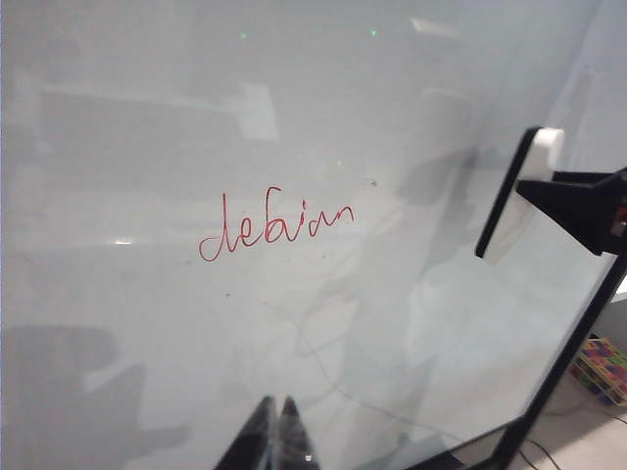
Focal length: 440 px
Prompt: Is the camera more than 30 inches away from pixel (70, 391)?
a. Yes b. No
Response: b

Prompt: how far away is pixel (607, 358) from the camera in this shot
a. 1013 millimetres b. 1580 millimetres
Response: b

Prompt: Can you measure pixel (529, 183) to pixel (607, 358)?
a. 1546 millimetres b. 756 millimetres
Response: a

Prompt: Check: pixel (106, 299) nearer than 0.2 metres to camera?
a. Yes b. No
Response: b

